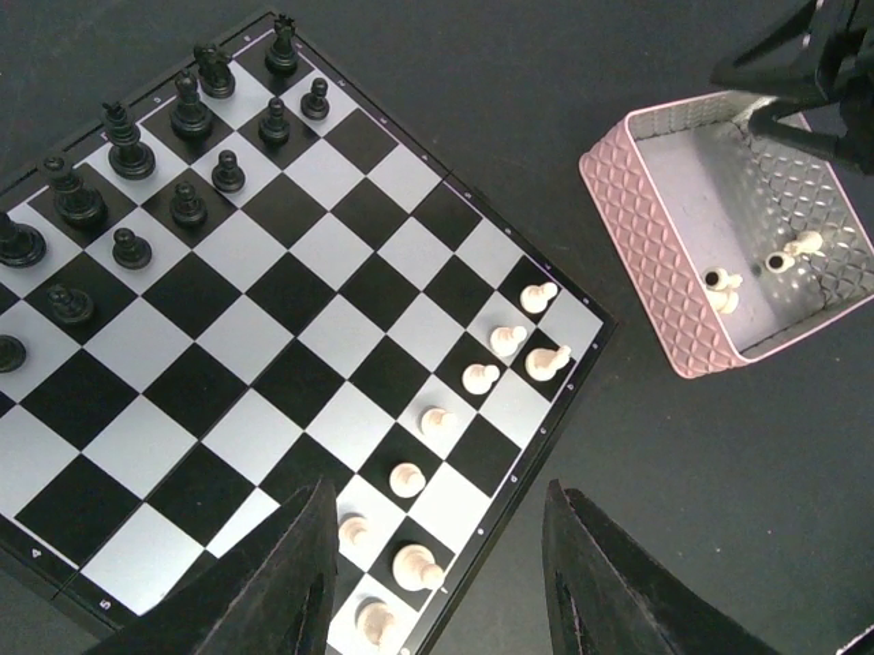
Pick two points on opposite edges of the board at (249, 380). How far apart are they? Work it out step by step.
Actual size ≈ 28.0 cm
Edge pixels: (19, 174), (470, 579)
Apparent size = √((470 − 19)² + (579 − 174)²) = 606 px
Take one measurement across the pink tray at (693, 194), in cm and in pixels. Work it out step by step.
Actual size ≈ 18.1 cm
Edge pixels: (675, 102), (790, 344)
Apparent size = √((790 − 675)² + (344 − 102)²) = 268 px
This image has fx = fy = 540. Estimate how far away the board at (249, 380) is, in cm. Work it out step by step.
Distance from the camera = focal length × actual size ÷ apparent size = 540 × 28.0 ÷ 606 = 25.0 cm
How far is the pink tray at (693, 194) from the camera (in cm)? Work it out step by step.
Distance from the camera = focal length × actual size ÷ apparent size = 540 × 18.1 ÷ 268 = 36.5 cm
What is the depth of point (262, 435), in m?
0.242
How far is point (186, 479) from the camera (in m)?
0.228
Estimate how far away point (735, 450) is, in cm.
35.1
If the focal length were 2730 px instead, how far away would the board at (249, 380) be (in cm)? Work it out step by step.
Distance from the camera = focal length × actual size ÷ apparent size = 2730 × 28.0 ÷ 606 = 126.1 cm
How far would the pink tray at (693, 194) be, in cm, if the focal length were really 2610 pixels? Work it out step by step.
Distance from the camera = focal length × actual size ÷ apparent size = 2610 × 18.1 ÷ 268 = 176.3 cm
